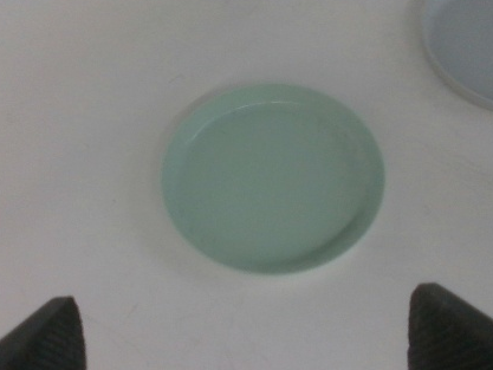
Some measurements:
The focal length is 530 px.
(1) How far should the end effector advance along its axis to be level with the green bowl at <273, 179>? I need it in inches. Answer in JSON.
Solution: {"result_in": 13.4}
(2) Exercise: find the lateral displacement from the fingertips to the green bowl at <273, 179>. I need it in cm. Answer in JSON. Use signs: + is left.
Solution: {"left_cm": -3.2}
